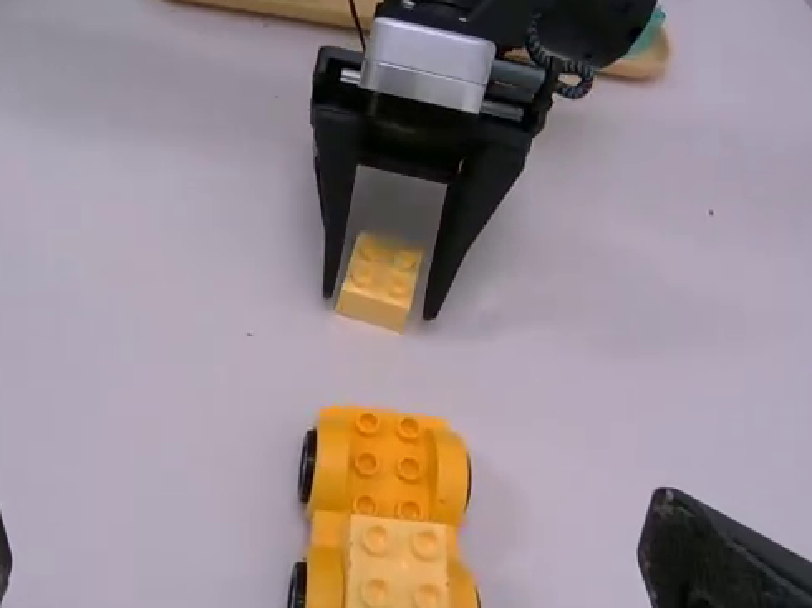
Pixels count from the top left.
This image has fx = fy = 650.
Determine whether the pale yellow studded block at pixel (377,295) is within 0.1 meters of the end-effector fingertips. -> No.
